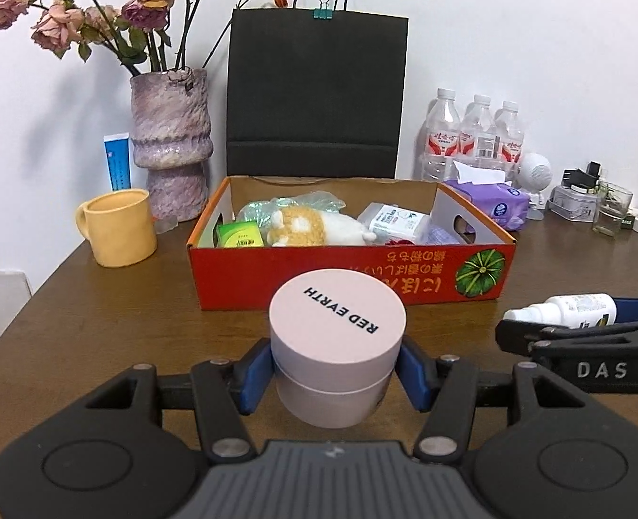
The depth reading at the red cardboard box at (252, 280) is 32.3 cm.
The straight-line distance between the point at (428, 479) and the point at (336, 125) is 49.3 cm.
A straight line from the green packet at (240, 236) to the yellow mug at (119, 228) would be 15.7 cm long.
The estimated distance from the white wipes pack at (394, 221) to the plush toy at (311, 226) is 11.9 cm.
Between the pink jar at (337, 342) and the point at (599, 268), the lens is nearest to the pink jar at (337, 342).
